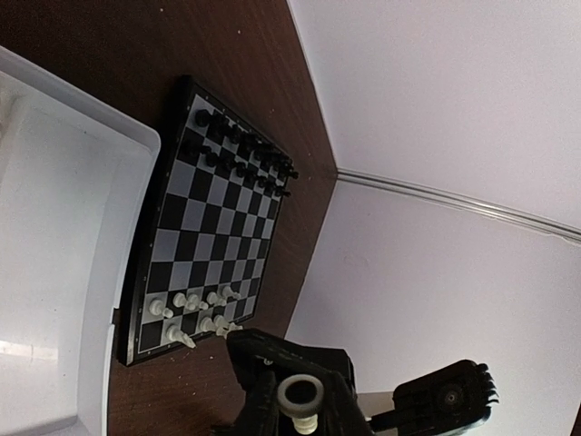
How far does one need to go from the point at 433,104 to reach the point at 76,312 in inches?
25.36

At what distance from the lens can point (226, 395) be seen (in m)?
0.509

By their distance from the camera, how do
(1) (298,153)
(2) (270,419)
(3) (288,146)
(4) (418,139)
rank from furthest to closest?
(4) (418,139) → (1) (298,153) → (3) (288,146) → (2) (270,419)

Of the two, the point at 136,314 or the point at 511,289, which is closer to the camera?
the point at 136,314

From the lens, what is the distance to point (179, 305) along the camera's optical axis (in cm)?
29.8

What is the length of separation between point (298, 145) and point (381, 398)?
1.562ft

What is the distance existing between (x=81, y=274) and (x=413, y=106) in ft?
2.024

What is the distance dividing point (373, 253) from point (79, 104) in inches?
31.96

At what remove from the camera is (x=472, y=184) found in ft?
2.470

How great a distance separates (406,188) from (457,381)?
0.814m

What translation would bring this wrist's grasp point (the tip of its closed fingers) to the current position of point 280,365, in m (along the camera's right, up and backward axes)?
(-0.010, -0.013, -0.042)

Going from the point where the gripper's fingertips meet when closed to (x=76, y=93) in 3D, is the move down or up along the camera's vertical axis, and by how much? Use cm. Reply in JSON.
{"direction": "up", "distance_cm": 12.9}

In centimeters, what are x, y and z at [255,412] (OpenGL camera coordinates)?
(-1.1, -4.7, -6.8)

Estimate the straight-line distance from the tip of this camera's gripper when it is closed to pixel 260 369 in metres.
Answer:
0.055

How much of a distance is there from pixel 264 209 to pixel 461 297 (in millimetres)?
630

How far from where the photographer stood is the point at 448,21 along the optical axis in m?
0.350

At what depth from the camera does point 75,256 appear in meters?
0.190

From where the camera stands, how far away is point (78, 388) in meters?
0.197

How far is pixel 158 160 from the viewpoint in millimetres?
245

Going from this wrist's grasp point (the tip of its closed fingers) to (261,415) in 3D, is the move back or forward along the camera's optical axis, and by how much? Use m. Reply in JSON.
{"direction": "back", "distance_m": 0.026}

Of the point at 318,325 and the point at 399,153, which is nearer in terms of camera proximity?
the point at 399,153

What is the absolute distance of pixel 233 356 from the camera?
5.25 inches

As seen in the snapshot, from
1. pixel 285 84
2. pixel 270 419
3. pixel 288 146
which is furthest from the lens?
pixel 288 146

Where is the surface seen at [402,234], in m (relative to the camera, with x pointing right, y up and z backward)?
(0.301, -0.022, -0.856)

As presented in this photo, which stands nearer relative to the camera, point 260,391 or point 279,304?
point 260,391

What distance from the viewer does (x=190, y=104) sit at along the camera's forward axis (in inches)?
9.96

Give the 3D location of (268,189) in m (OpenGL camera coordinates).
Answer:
(-0.045, 0.055, -0.441)
